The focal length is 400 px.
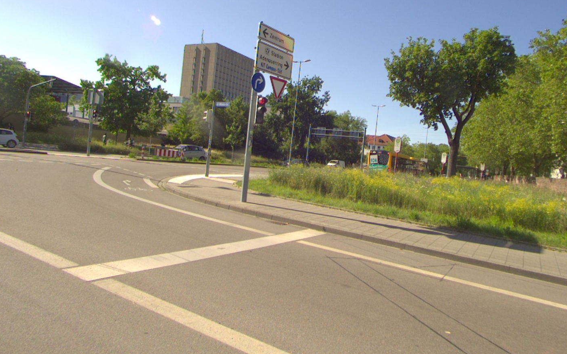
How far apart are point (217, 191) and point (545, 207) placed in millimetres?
10470

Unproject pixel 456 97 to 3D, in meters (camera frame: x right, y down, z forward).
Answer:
(10.30, -4.53, 23.44)

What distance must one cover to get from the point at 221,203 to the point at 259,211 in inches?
56.6

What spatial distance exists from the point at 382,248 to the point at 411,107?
819 inches

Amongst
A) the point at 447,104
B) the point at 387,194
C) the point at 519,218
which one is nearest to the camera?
the point at 519,218

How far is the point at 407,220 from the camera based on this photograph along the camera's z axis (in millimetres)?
11664

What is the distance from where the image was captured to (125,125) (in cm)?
5068

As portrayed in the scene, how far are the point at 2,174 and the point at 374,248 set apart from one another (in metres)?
11.5

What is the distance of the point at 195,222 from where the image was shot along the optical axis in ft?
28.7

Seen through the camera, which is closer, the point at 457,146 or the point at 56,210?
the point at 56,210

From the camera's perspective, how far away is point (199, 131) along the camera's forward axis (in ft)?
226

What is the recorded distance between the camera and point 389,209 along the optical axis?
12228 millimetres

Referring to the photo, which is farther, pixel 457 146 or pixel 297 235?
pixel 457 146

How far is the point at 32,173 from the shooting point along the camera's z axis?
13823 millimetres

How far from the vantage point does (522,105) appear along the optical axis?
37.5 meters

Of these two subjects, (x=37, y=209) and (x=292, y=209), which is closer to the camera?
(x=37, y=209)

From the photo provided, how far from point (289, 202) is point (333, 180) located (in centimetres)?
264

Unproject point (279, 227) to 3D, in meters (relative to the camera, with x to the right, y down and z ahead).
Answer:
(-0.08, 1.15, 9.49)

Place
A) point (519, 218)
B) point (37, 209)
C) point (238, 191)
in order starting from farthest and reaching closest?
point (238, 191) → point (519, 218) → point (37, 209)

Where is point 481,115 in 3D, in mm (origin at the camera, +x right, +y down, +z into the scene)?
(24064, -7171, 47935)

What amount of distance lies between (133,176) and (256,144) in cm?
6240

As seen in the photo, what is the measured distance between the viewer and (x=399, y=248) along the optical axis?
8728 mm

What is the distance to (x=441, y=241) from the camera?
30.9 feet
